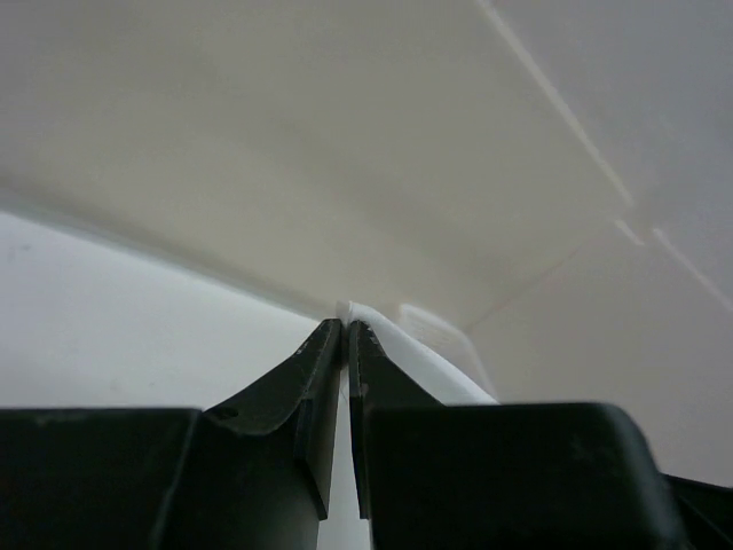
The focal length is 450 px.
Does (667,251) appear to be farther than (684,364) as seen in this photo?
Yes

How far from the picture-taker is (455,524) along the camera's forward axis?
0.03 meters

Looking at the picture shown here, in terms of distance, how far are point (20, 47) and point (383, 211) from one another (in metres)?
0.49

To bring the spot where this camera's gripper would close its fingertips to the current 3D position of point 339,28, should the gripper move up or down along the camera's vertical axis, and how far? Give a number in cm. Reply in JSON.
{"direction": "up", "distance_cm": 30.5}

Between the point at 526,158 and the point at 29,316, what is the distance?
708 millimetres

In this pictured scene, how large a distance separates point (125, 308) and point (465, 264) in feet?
1.97

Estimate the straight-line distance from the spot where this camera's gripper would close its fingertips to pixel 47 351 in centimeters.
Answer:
45.8

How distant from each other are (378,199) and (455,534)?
69.2 cm

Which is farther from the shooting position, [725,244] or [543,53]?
[725,244]

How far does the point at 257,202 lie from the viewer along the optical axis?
0.66 metres

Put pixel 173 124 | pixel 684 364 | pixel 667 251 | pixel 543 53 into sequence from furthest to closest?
pixel 667 251 > pixel 684 364 > pixel 543 53 > pixel 173 124

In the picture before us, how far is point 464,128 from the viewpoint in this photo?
643 millimetres

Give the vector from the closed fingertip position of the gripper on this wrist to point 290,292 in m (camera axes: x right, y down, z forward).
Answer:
(-0.119, 0.004, 0.668)

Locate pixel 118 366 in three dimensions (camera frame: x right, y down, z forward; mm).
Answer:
(-278, 98, 514)

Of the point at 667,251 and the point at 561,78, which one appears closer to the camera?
the point at 561,78

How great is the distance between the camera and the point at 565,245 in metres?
0.91

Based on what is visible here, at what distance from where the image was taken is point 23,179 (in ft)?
1.80

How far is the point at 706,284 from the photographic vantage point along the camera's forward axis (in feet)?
2.47

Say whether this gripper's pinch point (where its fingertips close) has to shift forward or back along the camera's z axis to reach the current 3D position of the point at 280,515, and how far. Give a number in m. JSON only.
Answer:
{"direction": "back", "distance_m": 0.083}

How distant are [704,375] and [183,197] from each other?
2.788 ft

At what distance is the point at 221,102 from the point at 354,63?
0.549ft

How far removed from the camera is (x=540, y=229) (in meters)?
0.85

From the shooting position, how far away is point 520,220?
81.8 cm

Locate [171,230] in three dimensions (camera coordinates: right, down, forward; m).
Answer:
(-0.276, -0.075, 0.658)

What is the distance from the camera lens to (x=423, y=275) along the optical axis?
2.865 ft

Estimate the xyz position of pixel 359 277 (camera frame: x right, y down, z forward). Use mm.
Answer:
(2, -6, 834)

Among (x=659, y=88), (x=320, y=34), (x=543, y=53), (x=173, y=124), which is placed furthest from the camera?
(x=659, y=88)
